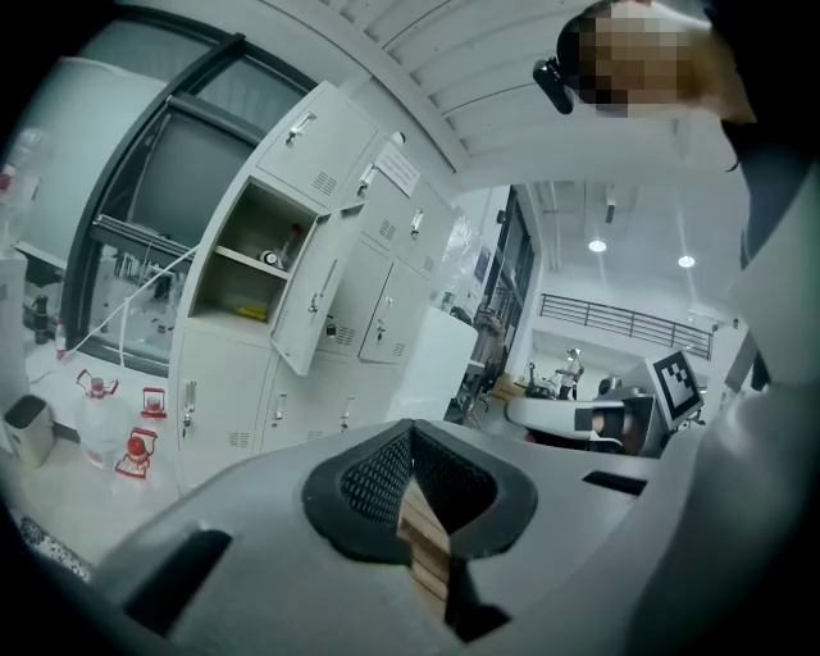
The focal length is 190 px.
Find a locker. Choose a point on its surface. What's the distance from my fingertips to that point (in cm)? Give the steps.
Where the fingertips would meet: at (424, 413), depth ≈ 11.0 cm
Locker: at (393, 324), depth ≈ 86.6 cm
Ahead = object depth − fingertip depth = 86.6 − 11.0 = 75.6 cm
Right of the fingertips ≈ -8.4 cm
Down from the fingertips ≈ -5.3 cm
Total distance = √(ahead² + right² + down²) = √(75.6² + (-8.4)² + (-5.3)²) = 76.2 cm
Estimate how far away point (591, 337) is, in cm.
467.2
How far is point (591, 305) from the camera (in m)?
4.790
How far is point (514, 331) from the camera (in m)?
4.986
